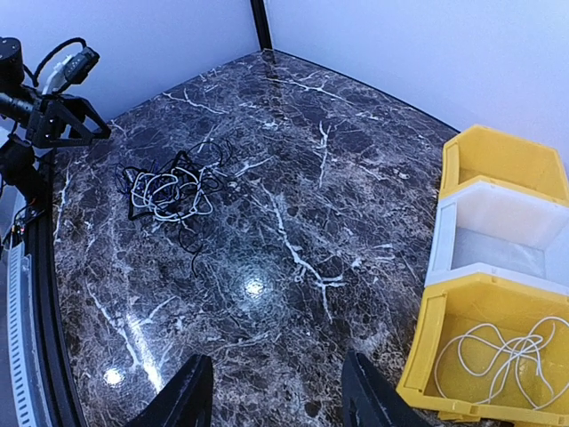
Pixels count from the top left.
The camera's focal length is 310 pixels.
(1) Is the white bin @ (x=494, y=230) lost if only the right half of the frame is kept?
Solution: no
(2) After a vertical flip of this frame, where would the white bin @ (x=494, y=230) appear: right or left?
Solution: right
